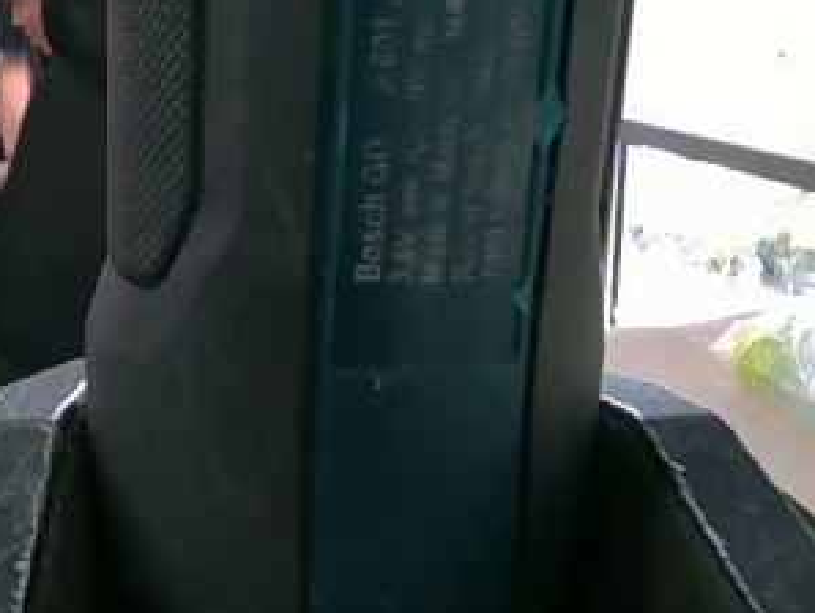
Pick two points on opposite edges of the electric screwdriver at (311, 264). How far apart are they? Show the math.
Actual span ≈ 3.1 cm
Edge pixels: (110, 257), (599, 275)
Span in pixels = sqrt((599 - 110)^2 + (275 - 257)^2) = 489 px
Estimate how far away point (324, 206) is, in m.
0.06
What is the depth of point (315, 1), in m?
0.06
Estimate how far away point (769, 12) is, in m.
1.03
